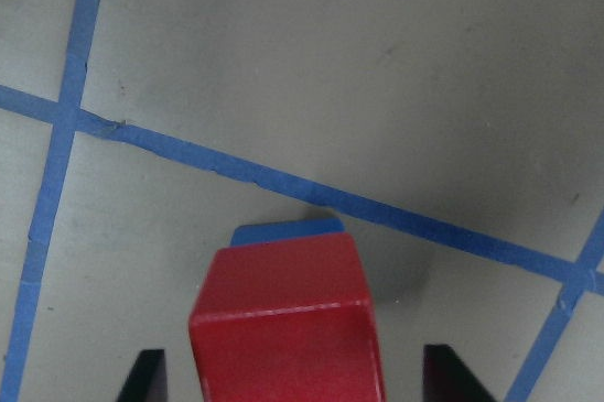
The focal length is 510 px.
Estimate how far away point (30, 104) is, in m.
0.223
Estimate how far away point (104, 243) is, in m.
0.238
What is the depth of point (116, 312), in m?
0.246
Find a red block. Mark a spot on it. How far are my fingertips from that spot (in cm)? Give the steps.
Where the fingertips would meet: at (292, 367), depth ≈ 16.0 cm
Red block: at (282, 330), depth ≈ 13.2 cm
Forward = object depth - fingertip depth = 13.2 - 16.0 = -2.8 cm
Right of the fingertips ≈ -0.5 cm
Down from the fingertips ≈ -2.0 cm
Straight-line distance = √(forward² + right² + down²) = √((-2.8)² + (-0.5)² + (-2.0)²) = 3.5 cm
